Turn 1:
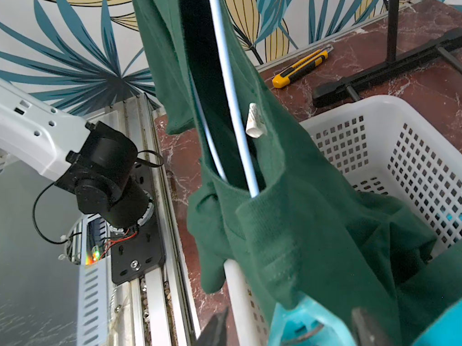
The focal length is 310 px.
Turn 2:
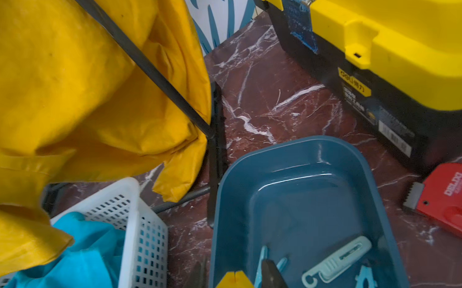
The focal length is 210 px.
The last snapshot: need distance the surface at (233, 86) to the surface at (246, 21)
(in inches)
~9.6 in
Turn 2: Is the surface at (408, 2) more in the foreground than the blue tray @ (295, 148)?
yes
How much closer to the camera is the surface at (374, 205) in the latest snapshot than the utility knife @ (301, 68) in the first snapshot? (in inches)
17.0 in
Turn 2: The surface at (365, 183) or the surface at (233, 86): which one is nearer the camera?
the surface at (365, 183)
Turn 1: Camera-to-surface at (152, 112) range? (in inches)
~28.0 in
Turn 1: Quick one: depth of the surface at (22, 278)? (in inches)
~20.5 in
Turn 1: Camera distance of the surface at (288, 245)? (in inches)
~5.0 in
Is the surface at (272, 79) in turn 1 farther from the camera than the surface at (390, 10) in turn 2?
yes
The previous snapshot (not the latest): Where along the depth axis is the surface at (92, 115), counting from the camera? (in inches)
~29.1 in
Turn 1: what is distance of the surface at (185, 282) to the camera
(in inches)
~17.3 in
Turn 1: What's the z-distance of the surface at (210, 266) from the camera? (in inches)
~12.4 in
